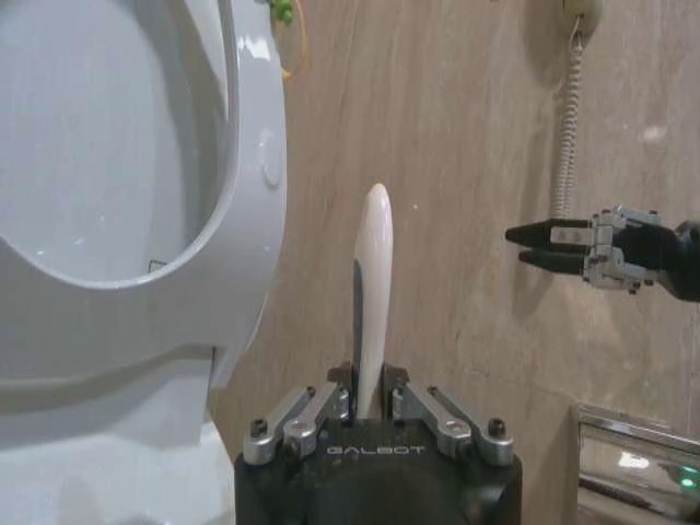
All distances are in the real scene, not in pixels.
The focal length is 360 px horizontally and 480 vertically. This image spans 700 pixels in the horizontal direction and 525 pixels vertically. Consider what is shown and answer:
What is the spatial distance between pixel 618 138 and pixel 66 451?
776mm

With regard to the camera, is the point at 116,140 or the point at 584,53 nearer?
the point at 116,140

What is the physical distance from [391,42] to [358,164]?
205 mm

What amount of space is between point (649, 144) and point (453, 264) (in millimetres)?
331

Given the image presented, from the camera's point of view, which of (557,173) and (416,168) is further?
(416,168)

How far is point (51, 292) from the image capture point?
0.784 ft

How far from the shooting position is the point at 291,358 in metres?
0.724

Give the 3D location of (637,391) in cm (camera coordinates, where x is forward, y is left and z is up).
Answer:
(51.6, -41.3, -13.5)

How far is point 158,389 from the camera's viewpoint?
1.172ft

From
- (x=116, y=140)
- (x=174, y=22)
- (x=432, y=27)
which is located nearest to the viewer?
(x=116, y=140)

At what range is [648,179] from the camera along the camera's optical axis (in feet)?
1.806

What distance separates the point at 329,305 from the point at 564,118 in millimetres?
492

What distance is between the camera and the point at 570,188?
1.907 feet

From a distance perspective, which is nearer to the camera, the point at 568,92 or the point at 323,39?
the point at 568,92

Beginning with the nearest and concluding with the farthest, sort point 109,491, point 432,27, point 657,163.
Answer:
point 109,491 → point 657,163 → point 432,27

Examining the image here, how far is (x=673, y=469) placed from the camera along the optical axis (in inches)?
17.38

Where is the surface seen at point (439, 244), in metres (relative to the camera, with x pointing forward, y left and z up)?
(0.654, -0.154, 0.033)

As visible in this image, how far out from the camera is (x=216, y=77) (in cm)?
44.8

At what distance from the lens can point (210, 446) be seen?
1.348 ft

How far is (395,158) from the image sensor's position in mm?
711

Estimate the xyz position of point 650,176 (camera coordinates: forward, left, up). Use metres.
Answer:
(0.550, -0.461, 0.108)

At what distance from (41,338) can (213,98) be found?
0.924ft

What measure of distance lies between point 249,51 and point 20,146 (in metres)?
0.207
